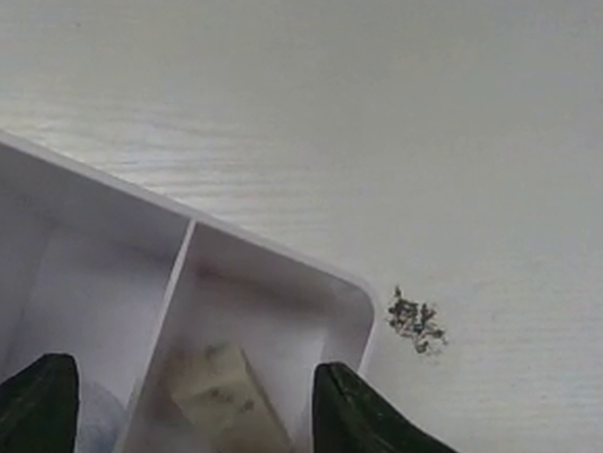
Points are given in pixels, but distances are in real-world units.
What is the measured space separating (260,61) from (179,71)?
27 millimetres

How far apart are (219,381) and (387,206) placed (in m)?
0.09

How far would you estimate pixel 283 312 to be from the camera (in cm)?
25.2

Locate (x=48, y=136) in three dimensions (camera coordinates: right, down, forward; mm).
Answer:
(-82, -29, 259)

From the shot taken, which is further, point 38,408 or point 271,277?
point 271,277

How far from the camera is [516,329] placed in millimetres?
265

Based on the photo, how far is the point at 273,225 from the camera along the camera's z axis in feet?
0.86

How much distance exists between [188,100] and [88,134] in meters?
0.03

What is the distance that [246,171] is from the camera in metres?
0.26

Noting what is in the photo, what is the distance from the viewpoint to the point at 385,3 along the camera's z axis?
0.28 metres

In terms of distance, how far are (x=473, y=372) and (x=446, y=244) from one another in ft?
0.14

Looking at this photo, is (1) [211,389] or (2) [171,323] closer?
(2) [171,323]

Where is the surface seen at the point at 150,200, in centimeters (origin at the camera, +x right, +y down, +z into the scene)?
(-3.1, -0.5, 16.3)

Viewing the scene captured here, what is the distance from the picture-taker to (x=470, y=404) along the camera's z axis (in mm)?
260

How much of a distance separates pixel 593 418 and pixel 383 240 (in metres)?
0.09

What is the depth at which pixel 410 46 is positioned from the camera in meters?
0.28

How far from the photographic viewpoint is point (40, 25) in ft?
0.86

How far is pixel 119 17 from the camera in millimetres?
266

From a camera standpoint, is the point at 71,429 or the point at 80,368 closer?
the point at 71,429

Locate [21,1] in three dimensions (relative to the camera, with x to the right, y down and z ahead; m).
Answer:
(-0.092, -0.074, 0.264)

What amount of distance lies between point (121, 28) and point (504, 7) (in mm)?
126

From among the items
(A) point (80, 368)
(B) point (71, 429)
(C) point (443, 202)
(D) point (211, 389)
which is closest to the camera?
(B) point (71, 429)

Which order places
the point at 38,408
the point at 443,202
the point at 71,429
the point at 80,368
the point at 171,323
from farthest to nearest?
the point at 443,202
the point at 80,368
the point at 171,323
the point at 71,429
the point at 38,408
